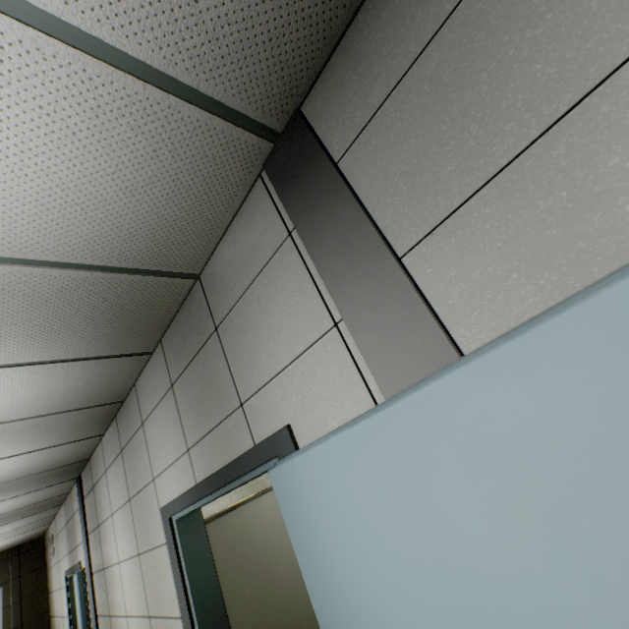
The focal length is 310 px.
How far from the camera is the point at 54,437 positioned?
10.7 ft

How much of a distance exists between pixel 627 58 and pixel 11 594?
12.8 metres

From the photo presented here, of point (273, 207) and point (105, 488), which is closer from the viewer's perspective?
point (273, 207)

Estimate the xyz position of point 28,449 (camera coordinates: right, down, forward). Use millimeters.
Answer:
(-2937, 1386, 3225)

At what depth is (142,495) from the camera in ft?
9.40

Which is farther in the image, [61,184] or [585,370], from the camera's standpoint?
[61,184]

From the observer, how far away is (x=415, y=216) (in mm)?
1005

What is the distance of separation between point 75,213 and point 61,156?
0.87 feet

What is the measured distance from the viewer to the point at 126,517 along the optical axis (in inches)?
127

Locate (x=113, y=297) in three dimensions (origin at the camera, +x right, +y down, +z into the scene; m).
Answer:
(-1.19, -0.10, 1.86)

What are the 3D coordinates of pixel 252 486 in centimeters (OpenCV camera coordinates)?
(-126, 348, 635)

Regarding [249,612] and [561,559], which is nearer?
[561,559]

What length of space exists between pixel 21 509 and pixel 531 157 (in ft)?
25.5

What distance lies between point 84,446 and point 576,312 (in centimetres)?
492

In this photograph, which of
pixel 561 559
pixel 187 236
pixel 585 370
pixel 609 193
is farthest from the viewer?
pixel 187 236

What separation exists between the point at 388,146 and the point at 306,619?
3.45m

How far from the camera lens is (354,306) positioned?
1.14 m

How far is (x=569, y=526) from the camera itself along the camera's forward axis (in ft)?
1.95

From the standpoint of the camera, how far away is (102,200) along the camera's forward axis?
1339mm

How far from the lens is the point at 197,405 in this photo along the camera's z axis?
209 centimetres

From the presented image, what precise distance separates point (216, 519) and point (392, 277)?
8.66 feet

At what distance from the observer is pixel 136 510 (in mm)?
3008

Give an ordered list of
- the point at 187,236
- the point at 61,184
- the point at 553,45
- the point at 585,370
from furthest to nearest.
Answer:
the point at 187,236
the point at 61,184
the point at 553,45
the point at 585,370
